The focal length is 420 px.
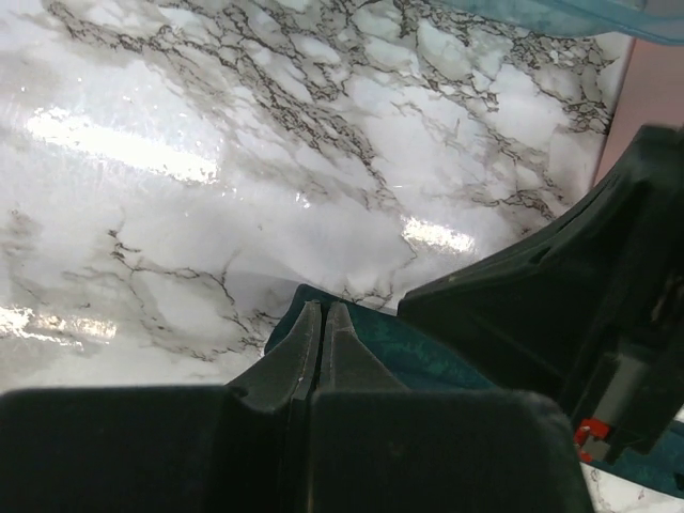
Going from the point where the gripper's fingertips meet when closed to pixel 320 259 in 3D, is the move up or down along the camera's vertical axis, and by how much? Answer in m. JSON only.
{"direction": "up", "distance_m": 0.020}

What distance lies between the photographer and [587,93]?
27.9 centimetres

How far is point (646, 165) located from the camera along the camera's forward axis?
4.16 inches

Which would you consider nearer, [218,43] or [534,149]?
[218,43]

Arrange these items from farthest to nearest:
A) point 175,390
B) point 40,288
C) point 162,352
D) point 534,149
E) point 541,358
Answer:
point 534,149 → point 162,352 → point 40,288 → point 541,358 → point 175,390

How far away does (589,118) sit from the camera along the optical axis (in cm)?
28.2

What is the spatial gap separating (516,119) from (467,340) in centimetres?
15.9

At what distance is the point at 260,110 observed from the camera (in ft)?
0.67

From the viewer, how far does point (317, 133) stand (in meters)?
0.22

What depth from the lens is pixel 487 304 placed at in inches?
6.33

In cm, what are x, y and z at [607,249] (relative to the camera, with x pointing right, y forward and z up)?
(7.6, 12.0, 0.3)

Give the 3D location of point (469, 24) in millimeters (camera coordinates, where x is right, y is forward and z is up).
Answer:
(72, 240, 138)

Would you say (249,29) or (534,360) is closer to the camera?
(534,360)

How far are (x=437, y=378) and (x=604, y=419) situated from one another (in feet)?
0.44

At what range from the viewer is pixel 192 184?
0.20 meters

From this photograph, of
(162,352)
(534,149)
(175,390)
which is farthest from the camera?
(534,149)

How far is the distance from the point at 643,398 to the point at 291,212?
0.536 ft

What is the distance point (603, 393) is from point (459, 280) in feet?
0.21

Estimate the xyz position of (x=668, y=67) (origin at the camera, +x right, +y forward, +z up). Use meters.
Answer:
(0.207, 0.265, 0.124)

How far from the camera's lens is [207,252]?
0.20 m

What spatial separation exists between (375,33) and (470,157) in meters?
0.09

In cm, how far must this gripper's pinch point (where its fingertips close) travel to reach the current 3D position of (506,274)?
6.6

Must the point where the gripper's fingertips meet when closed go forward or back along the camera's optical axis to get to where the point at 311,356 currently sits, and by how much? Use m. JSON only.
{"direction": "back", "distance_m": 0.053}

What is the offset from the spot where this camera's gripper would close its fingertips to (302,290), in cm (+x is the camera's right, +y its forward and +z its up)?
(-1.6, 7.5, 0.3)

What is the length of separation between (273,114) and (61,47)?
9.1 centimetres

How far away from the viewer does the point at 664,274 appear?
110 mm

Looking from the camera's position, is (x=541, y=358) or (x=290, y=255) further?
(x=290, y=255)
